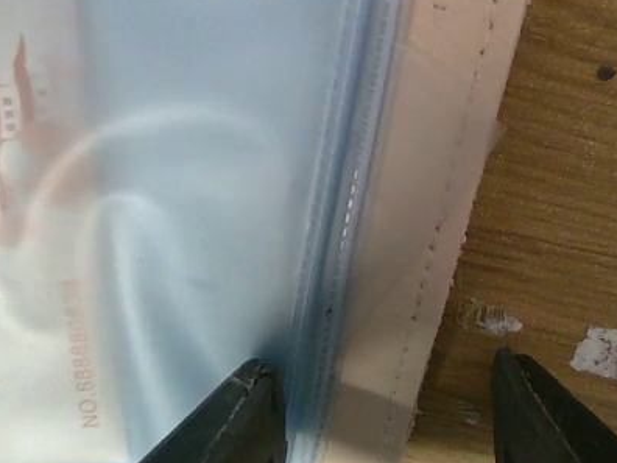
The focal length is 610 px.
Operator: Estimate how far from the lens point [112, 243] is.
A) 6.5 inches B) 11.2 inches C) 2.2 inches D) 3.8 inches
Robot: D
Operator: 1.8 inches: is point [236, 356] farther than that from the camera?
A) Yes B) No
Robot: A
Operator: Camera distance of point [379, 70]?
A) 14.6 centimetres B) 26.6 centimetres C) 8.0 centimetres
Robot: C
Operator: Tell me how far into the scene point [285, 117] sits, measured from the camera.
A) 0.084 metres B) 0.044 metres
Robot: A
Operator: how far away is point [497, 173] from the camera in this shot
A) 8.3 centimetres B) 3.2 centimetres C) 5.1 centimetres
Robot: A
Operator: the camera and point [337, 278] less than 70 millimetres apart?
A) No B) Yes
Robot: A
